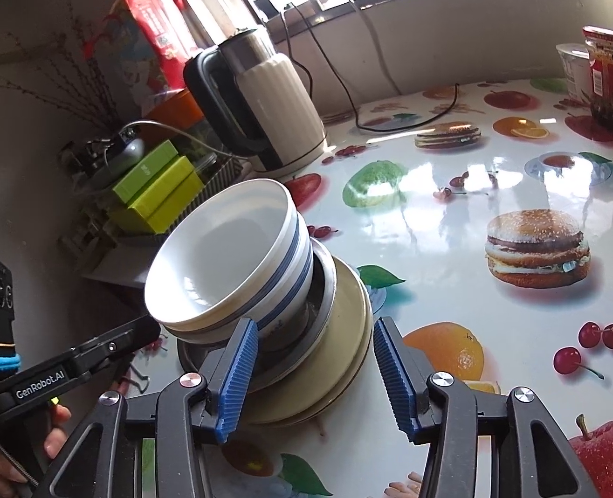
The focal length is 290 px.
Between the plates seen at (341, 334) and the point at (418, 222), the distance is 136 millimetres.
In camera coordinates, the bowls seen at (229, 259) has a depth of 190 millimetres.
Measured from the camera, the closer of the point at (156, 86) and the plates seen at (341, 334) is the plates seen at (341, 334).
Seen from the camera, the point at (293, 109) lies further off than the point at (516, 160) by about 156 millimetres.
The distance from the camera to the point at (393, 180) is 311 millimetres.
The straight-line distance between the bowls seen at (229, 259) and the point at (277, 306) is 67 millimetres.
